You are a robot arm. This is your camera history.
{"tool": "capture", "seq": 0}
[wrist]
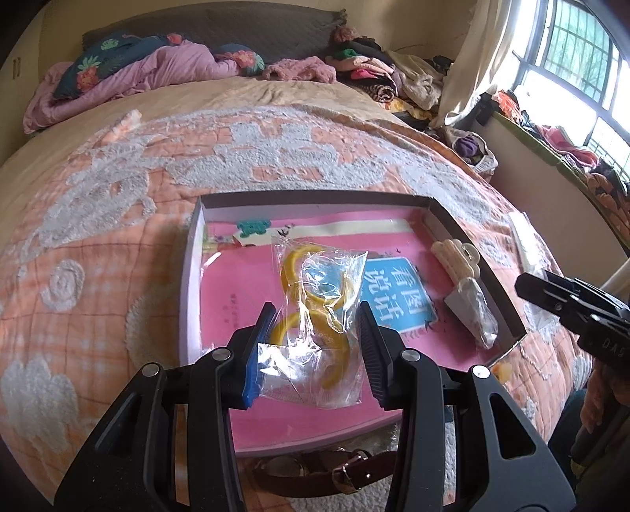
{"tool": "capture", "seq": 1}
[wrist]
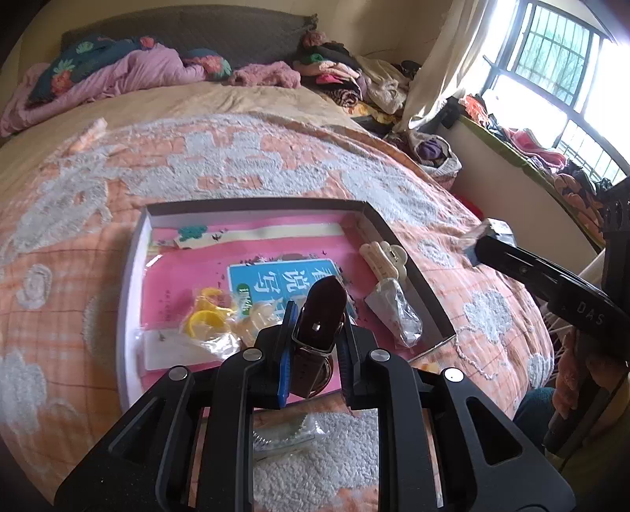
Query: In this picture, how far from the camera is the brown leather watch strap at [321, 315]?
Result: roughly 9.4 cm
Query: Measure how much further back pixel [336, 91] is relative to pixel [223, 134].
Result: roughly 81.9 cm
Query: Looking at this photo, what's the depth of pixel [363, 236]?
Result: roughly 33.9 cm
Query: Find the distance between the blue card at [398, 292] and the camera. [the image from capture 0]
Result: roughly 22.3 cm
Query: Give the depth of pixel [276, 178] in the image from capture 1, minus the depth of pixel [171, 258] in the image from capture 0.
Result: 19.3 cm
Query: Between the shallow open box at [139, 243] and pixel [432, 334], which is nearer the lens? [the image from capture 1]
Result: the shallow open box at [139, 243]
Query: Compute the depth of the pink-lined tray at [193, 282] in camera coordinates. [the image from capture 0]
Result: roughly 17.3 cm
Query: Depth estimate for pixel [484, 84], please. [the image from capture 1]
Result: roughly 141.6 cm
